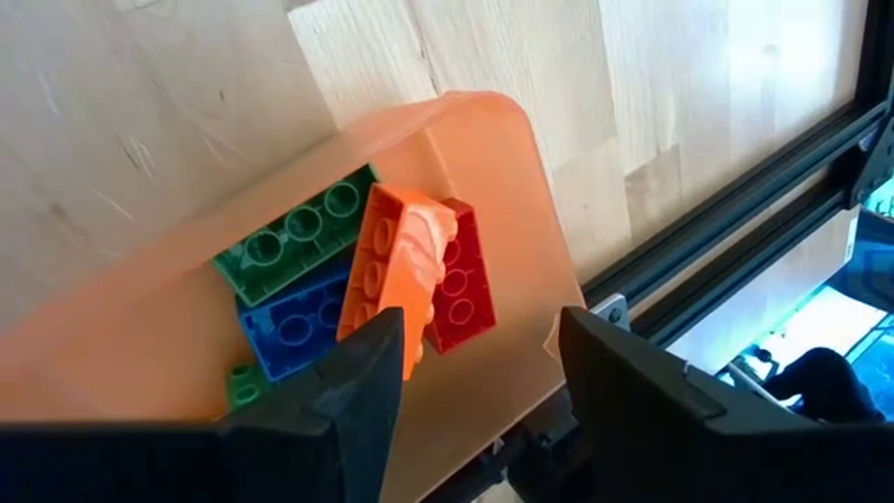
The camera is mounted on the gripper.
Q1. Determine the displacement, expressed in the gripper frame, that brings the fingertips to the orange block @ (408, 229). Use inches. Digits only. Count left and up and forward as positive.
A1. +0.9, +0.4, +1.7

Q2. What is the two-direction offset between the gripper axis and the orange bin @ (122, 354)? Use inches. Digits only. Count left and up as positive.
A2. +5.2, -1.5

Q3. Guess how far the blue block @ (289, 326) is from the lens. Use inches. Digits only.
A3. 6.7

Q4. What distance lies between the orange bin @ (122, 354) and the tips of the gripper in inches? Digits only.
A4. 5.7

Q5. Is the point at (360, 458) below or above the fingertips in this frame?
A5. below

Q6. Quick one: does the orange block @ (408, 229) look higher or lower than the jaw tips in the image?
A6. higher

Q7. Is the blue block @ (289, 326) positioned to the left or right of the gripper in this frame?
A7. left

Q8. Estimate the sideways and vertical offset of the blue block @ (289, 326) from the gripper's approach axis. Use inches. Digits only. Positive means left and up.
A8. +2.7, -1.2

